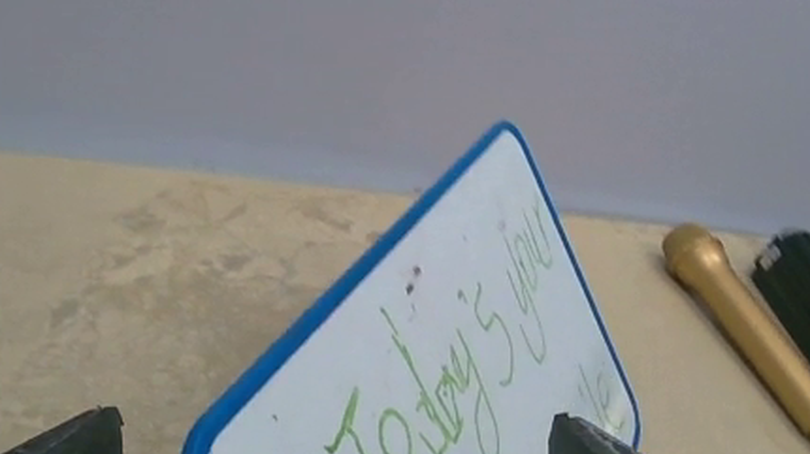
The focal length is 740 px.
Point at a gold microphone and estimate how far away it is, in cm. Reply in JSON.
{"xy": [696, 260], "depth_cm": 64.2}
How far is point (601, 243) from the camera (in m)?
0.671
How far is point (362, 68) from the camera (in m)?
0.549
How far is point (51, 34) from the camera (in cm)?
46.0
